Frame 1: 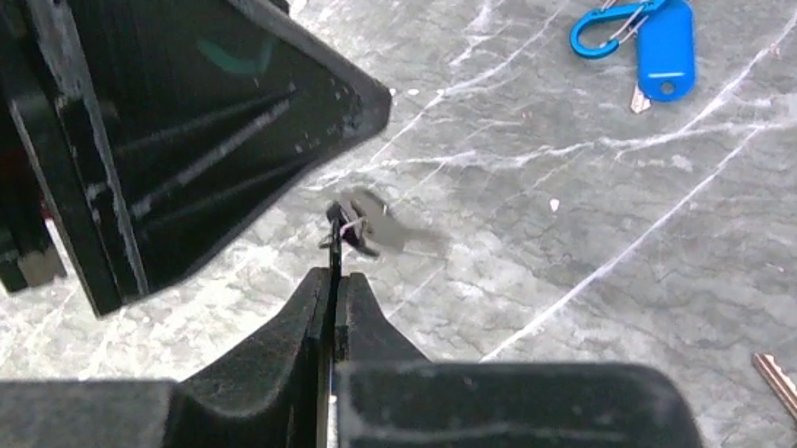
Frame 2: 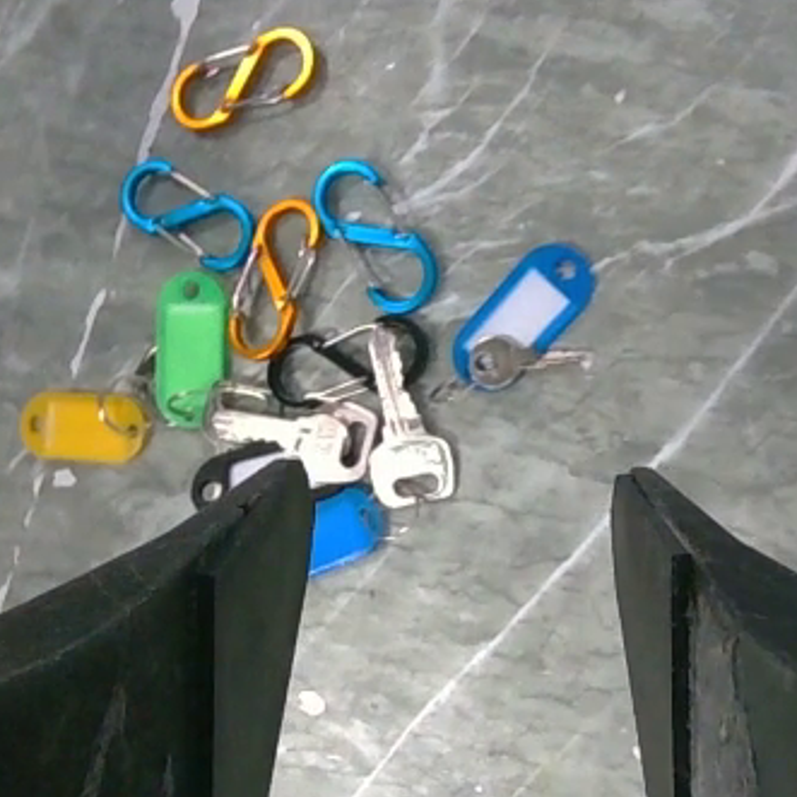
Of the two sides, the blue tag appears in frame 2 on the right.
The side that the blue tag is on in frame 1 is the right.
